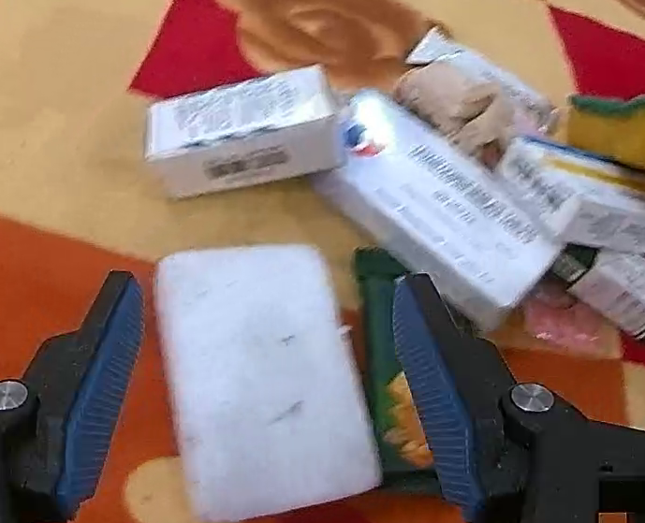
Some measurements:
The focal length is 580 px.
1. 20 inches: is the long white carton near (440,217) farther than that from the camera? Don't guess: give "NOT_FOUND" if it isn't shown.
No.
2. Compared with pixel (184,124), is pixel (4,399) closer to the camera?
Yes.
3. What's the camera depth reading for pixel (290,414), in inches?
6.7 inches.
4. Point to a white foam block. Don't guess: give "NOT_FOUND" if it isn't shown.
(267,381)
